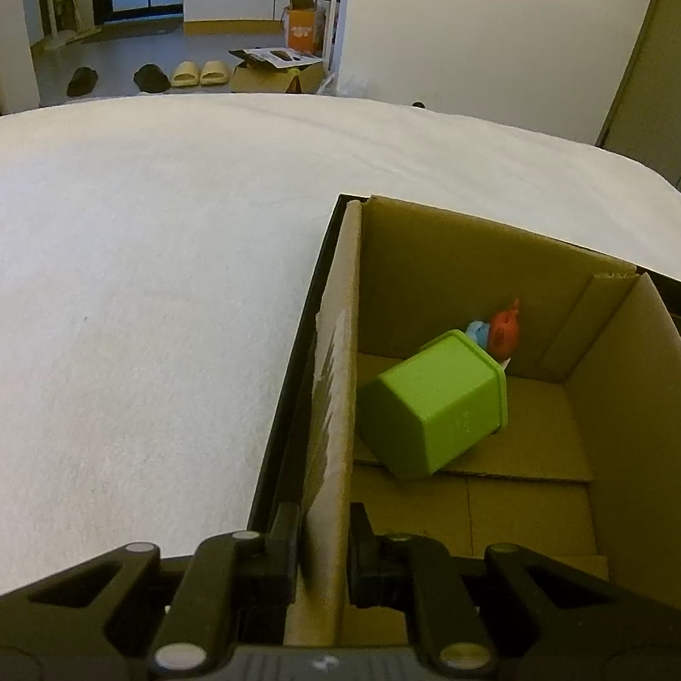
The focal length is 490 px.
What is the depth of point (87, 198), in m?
0.353
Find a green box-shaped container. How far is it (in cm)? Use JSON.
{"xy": [434, 411], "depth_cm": 18.9}
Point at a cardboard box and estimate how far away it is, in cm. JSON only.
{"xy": [650, 432], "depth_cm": 18.8}
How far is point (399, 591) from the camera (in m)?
0.091
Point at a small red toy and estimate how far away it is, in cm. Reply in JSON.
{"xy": [505, 330], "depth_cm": 21.7}
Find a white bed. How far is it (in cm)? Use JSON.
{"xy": [68, 321], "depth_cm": 27.6}
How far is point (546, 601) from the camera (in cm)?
6.8
